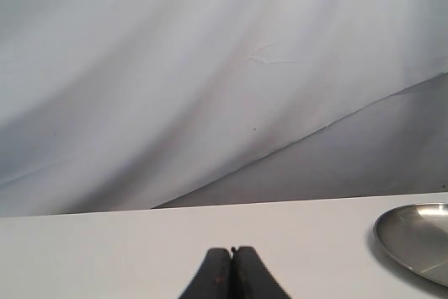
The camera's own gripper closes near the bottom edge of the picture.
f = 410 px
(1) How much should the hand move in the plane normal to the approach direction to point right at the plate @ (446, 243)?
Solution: Move 23.1cm to the right and 14.4cm down.
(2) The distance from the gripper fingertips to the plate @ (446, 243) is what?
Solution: It's 40.0cm.
